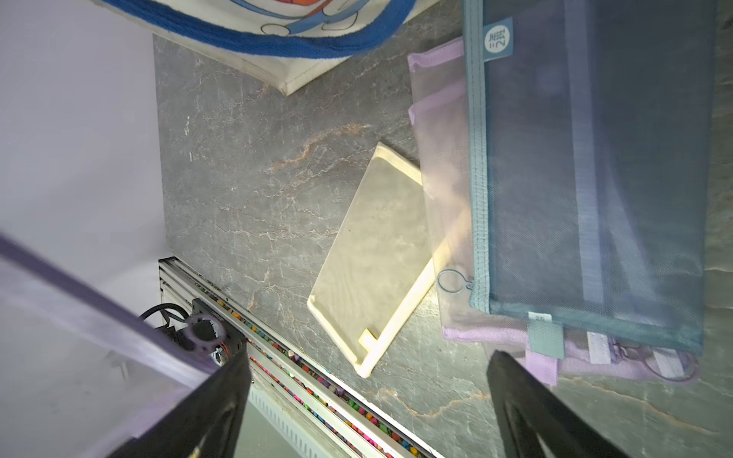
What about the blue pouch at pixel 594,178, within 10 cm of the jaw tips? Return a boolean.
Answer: False
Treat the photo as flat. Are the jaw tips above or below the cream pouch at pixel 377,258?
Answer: In the photo, the jaw tips are below the cream pouch at pixel 377,258.
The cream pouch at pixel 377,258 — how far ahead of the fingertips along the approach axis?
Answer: Estimated 0.168 m.
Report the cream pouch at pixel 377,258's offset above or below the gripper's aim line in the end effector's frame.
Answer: Move the gripper 0.066 m down.
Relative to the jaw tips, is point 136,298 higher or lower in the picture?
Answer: In the picture, point 136,298 appears higher than the jaw tips.
